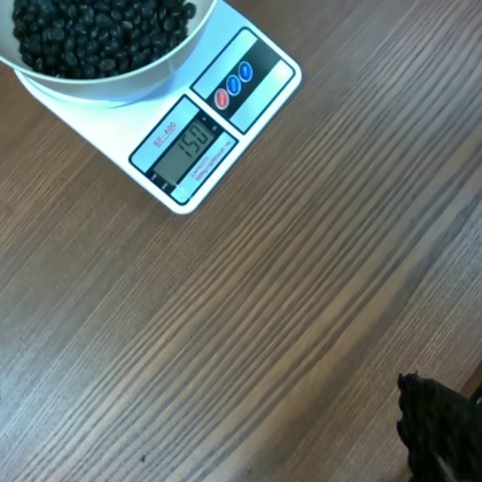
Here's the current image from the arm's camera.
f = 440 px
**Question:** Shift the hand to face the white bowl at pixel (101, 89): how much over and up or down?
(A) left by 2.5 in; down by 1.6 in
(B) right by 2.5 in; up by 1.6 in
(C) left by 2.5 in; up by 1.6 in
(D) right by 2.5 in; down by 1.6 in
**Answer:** C

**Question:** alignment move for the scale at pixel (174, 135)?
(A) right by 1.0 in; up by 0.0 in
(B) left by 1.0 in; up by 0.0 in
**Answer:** B

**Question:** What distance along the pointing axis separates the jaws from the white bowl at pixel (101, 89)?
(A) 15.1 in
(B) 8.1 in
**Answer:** B

